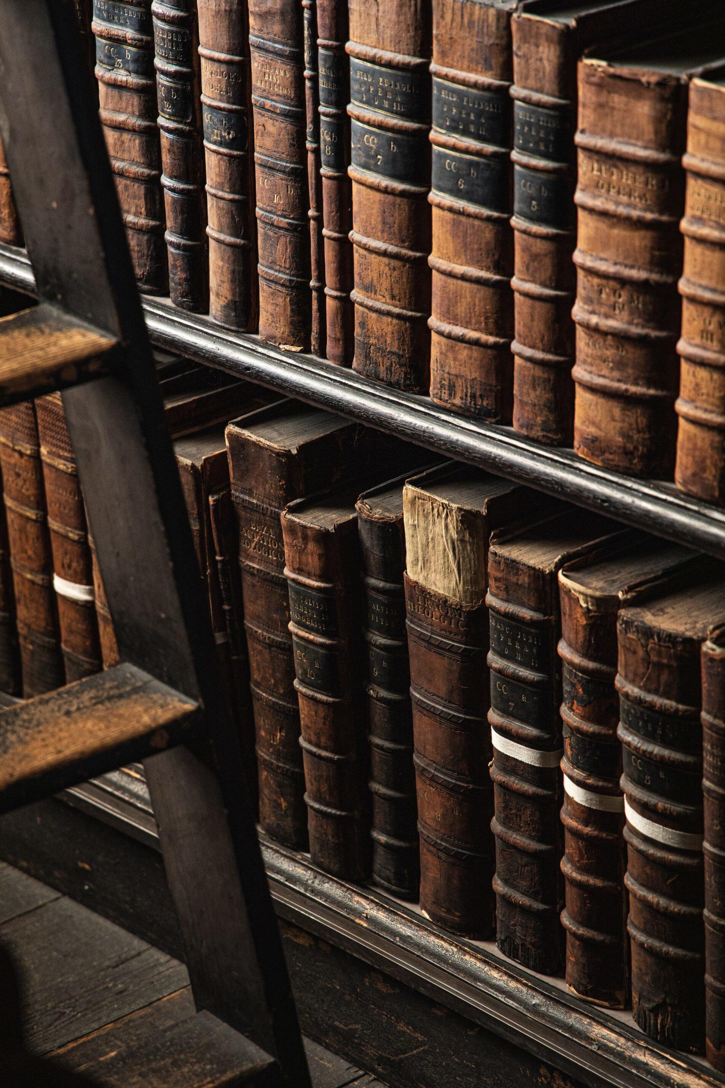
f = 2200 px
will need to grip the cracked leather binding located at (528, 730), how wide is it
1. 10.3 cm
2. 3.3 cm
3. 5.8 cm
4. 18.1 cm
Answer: 3
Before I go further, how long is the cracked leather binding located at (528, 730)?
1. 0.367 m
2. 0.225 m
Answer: 1
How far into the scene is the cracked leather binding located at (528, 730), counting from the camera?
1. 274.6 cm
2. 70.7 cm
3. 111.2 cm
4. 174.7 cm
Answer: 4
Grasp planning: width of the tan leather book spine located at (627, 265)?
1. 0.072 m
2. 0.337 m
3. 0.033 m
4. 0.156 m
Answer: 1
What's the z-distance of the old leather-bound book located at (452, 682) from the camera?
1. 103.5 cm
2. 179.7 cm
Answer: 2
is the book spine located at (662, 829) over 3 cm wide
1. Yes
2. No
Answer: 1
